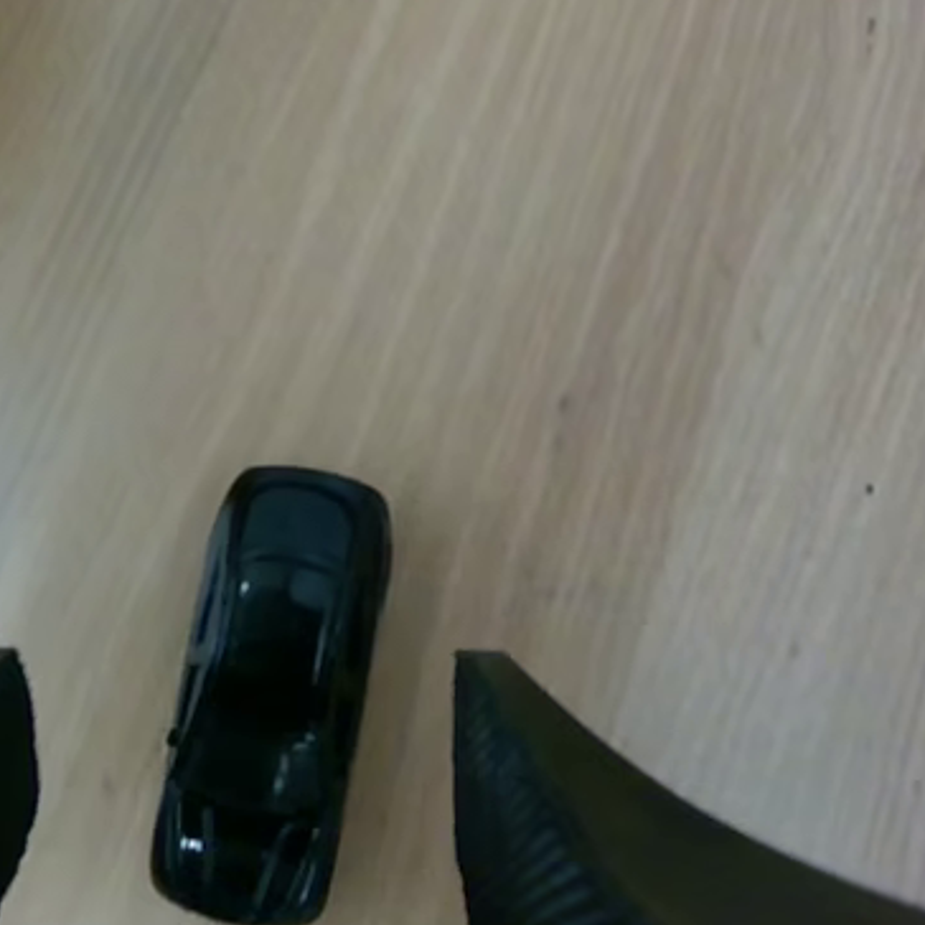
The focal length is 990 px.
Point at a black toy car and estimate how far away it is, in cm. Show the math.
Pixel: (270, 695)
Endpoints: (228, 920), (314, 471)
Size in the image = √((314 − 228)² + (920 − 471)²) = 457 px
True size ≈ 6.5 cm
Depth = focal length × true size / size in the image = 990 × 6.5 / 457 = 14.1 cm
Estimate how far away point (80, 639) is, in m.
0.16
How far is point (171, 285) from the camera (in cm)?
17.5
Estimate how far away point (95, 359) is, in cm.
17.2
